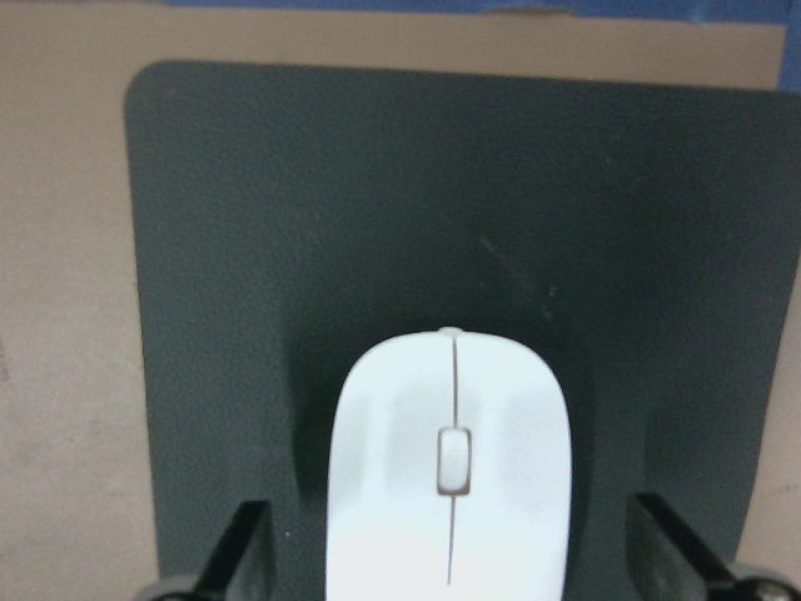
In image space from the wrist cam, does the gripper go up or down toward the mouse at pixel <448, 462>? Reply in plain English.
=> Up, in its own frame.
